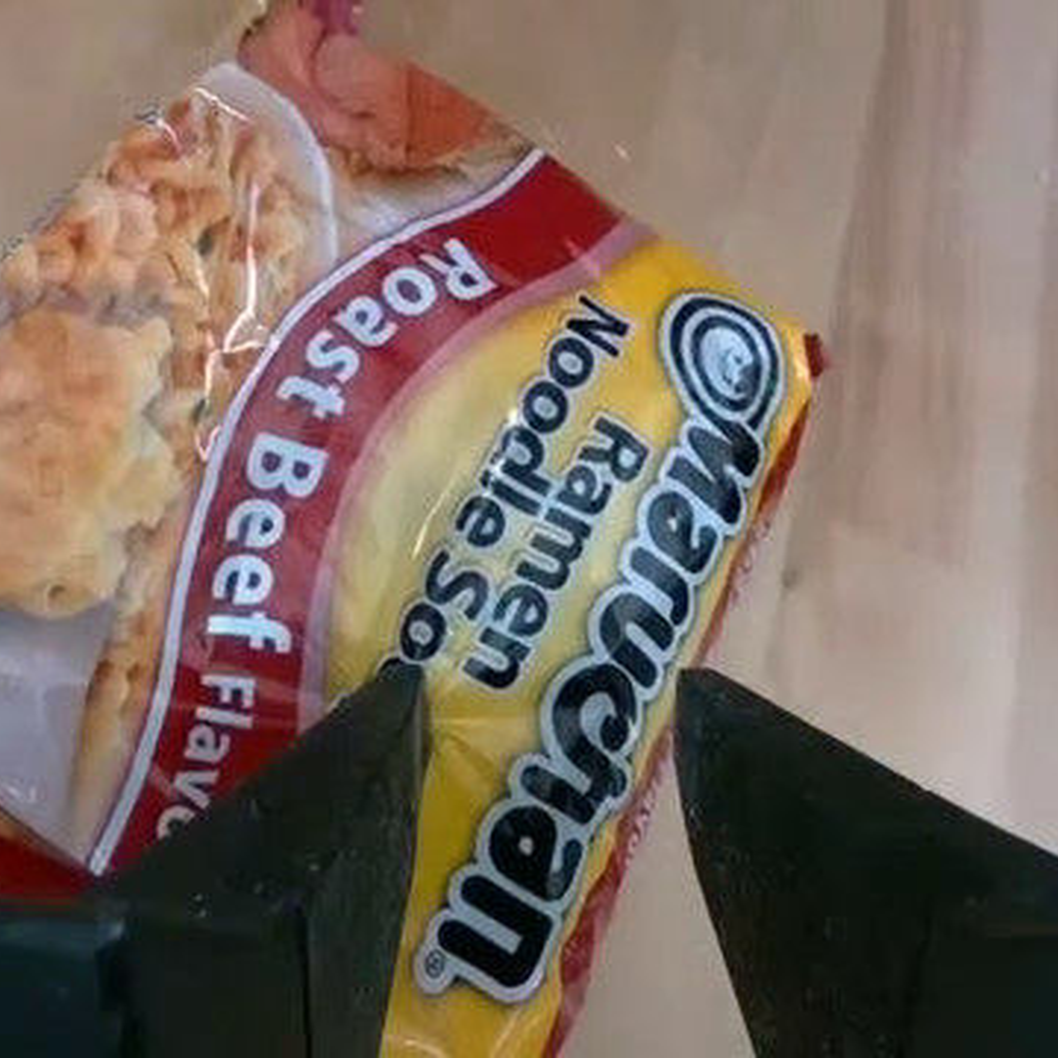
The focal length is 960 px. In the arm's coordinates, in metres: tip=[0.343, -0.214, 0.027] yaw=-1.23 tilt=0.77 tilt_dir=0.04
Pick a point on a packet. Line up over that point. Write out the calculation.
Packet: at (345, 415)
Spot straight below the gripper: (527, 713)
Offset right in the image ≈ -0.023 m
Offset up in the image ≈ 0.036 m
Image right, in the arm's axes = (cos(yaw), sin(yaw)) = (cos(-1.23), sin(-1.23)) = (0.334, -0.942)
Image up, in the arm's axes = (-sin(yaw), cos(yaw)) = (0.942, 0.334)
Move = offset right × image right + offset up × image up = -0.023 × (0.334, -0.942) + 0.036 × (0.942, 0.334) = (0.026, 0.034) m
Target = tip + move = (0.343, -0.214) + (0.026, 0.034) = (0.369, -0.180) m
Length of the move = √(0.026² + 0.034²) = 0.043 m
Lined up before moving (within 0.02 m)? 0.043 ≥ 0.02, so no
